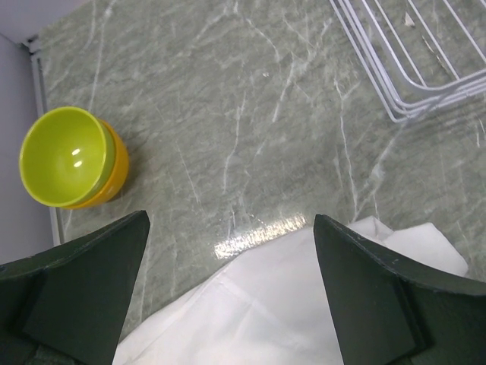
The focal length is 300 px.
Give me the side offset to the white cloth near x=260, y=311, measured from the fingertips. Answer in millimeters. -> 23 millimeters right
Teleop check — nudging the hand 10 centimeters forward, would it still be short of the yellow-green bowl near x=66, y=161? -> yes
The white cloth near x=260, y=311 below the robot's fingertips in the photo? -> yes
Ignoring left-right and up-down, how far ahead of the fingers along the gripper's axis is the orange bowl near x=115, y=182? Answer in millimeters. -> about 135 millimeters
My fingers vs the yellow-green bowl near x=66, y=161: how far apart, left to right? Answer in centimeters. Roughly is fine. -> 22 centimeters left
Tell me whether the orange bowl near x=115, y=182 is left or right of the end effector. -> left
